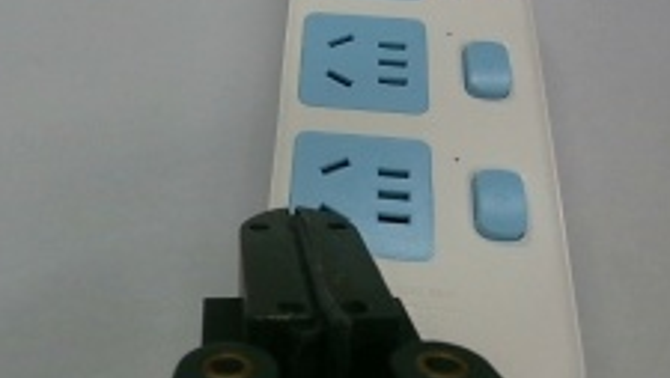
To pick up the small blue switch at pixel [498, 183], how wide is it across (cm)?
1.3 centimetres

Looking at this photo, what's the depth of the white power strip?
A) 25.6 centimetres B) 16.8 centimetres C) 11.0 centimetres D) 39.1 centimetres
B

In this picture, how far from the camera is the small blue switch at pixel [498, 183]?
A) 26.2 centimetres B) 16.2 centimetres
B

